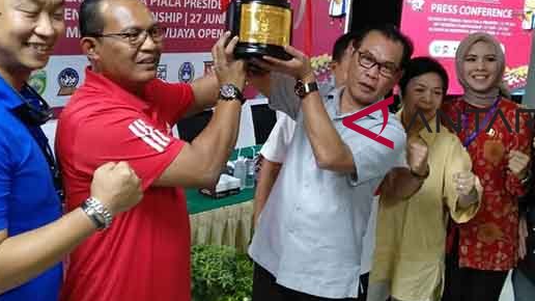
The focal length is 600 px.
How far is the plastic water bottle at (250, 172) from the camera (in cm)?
312.3
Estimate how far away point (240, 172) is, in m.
3.098
